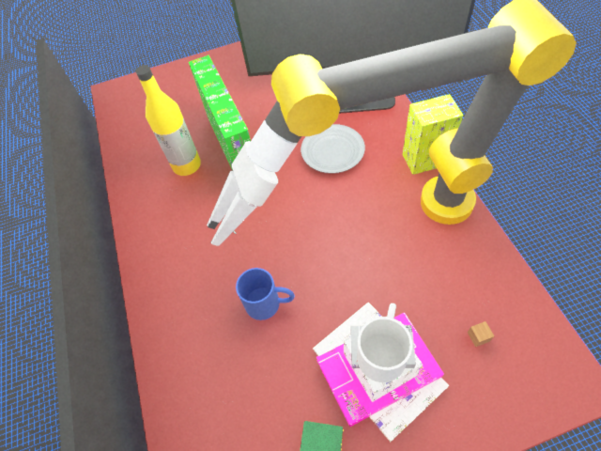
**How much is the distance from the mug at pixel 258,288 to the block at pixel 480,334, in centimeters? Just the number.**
44.9

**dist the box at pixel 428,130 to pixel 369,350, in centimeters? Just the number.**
50.1

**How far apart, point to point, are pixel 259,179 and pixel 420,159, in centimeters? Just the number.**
46.4

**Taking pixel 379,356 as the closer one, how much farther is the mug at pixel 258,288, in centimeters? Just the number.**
23.7

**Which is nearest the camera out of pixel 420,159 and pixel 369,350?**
pixel 369,350

